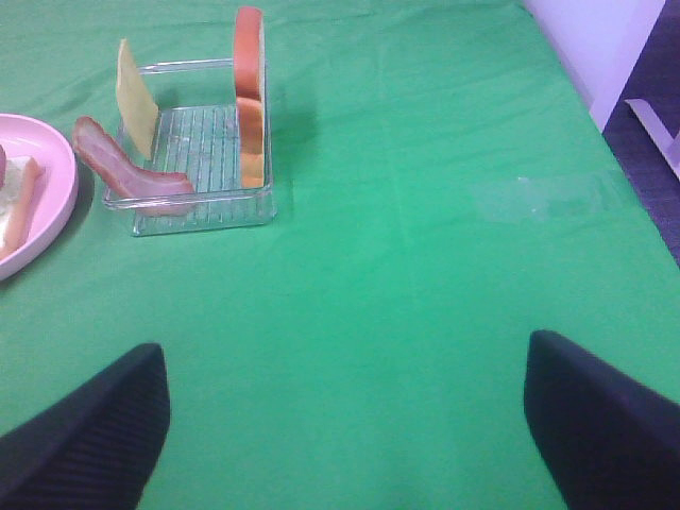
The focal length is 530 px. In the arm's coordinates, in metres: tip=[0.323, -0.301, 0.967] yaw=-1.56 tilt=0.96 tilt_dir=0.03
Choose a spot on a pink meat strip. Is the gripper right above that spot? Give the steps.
Pink meat strip: pixel (98, 149)
Spot straight below the gripper: below the picture
Offset right in the picture ≈ -0.188 m
Offset up in the picture ≈ 0.250 m
Picture right, in the arm's axes = (cos(yaw), sin(yaw)) = (cos(-1.56), sin(-1.56)) = (0.011, -1.000)
Picture up, in the arm's axes = (-sin(yaw), cos(yaw)) = (1.000, 0.011)
Move = offset right * picture right + offset up * picture up = -0.188 * (0.011, -1.000) + 0.250 * (1.000, 0.011) = (0.248, 0.191) m
New position = tip + move = (0.323, -0.301) + (0.248, 0.191) = (0.571, -0.110) m
Length of the move = sqrt(0.248^2 + 0.191^2) = 0.313 m
Lined up (within 0.02 m)? 0.313 >= 0.02, so no
